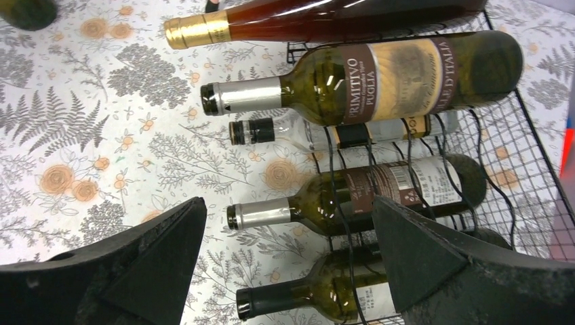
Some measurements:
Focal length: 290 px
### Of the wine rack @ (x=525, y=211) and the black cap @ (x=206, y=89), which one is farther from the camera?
I'd go with the wine rack.

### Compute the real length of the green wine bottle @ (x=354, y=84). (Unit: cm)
That's around 28.9 cm.

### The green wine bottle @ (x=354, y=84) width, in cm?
6.6 cm

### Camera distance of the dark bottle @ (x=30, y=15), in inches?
It's roughly 16.4 in from the lens.

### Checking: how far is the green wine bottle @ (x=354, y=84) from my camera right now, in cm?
Roughly 24.0 cm from the viewpoint.

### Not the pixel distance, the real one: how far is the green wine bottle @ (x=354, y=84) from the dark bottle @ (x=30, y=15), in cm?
Around 48.5 cm.

